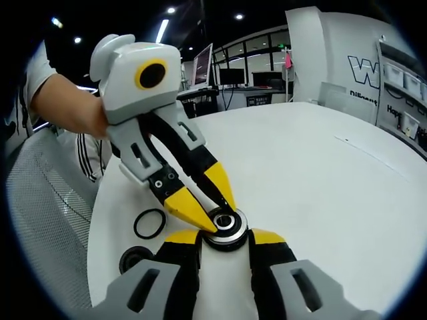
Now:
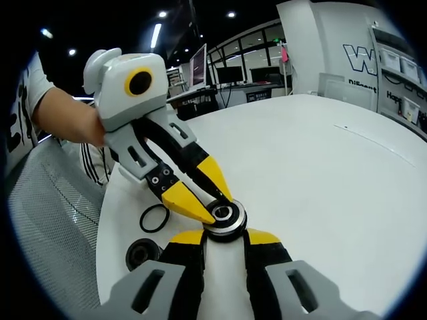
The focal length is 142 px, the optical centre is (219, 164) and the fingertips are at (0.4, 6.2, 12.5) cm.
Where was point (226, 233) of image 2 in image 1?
[227, 242]
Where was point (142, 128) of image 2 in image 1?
[148, 124]
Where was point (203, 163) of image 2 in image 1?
[211, 169]
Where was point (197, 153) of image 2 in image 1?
[205, 158]
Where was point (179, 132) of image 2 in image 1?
[187, 132]
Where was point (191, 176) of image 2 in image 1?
[196, 180]
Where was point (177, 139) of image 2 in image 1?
[185, 140]
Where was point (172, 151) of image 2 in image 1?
[178, 152]
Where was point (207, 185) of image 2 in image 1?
[212, 192]
